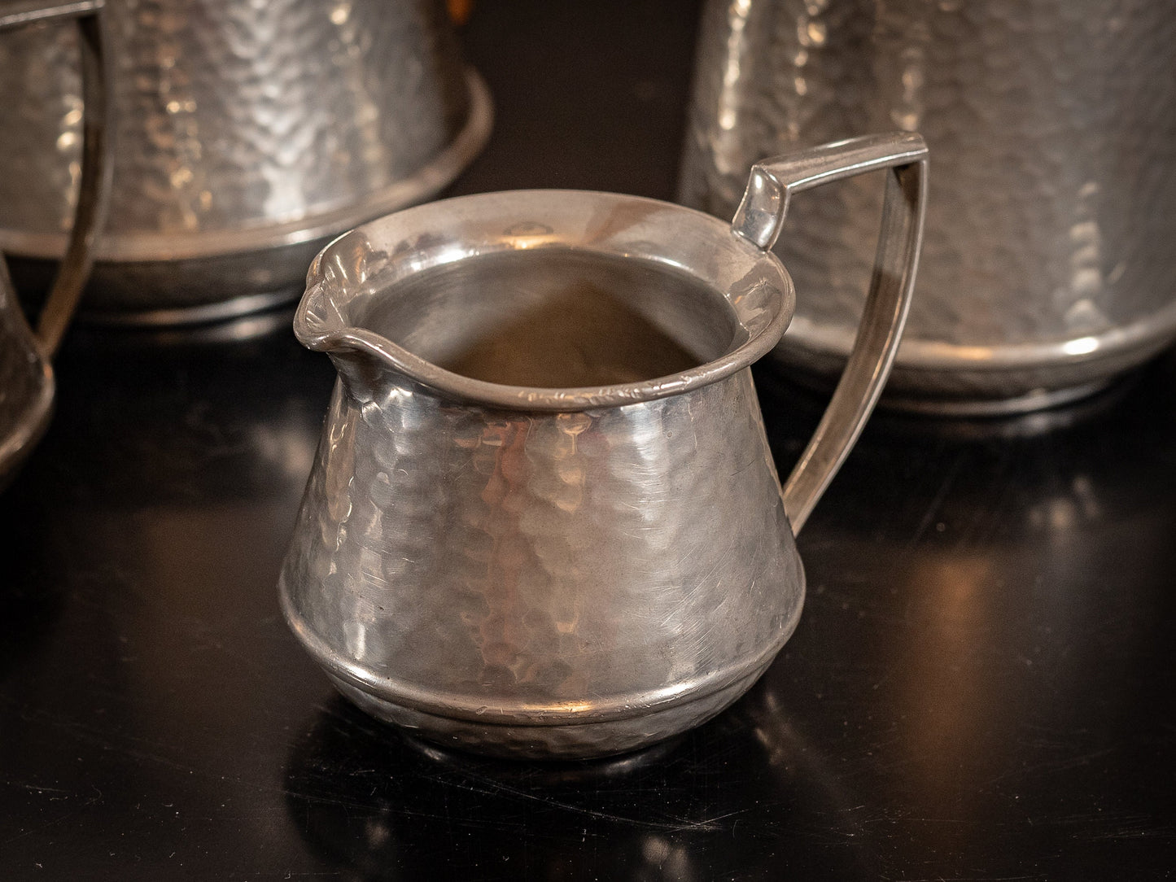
Would you say the surface at (114, 529) lies more than 300 millimeters from where the camera is?
yes
What's farther from the viewpoint: the hammered metal jug at pixel (567, 459) or the jug rim at pixel (481, 214)?
jug rim
Can you estimate how far the hammered metal jug at pixel (567, 459) is from the jug rim at pixel (481, 214)? (in millimetres) No need to be exact. Digits only.
61
what is distance between the jug base at pixel (553, 736) and the surface at (649, 513)
(in millimetres) No need to be exact. Digits only.
37
How much distance separates the camera from the jug base at pixel (553, 736)? (in millimetres) No need to be exact. Digits only.
300
Estimate depth: the surface at (819, 744). (in millimetres) No need to be exact. Digits only.
336
Estimate, in the real 3D scene, the distance from the surface at (391, 630) to the surface at (819, 744). (in millimetres) No need to be exact. Digits only.
80
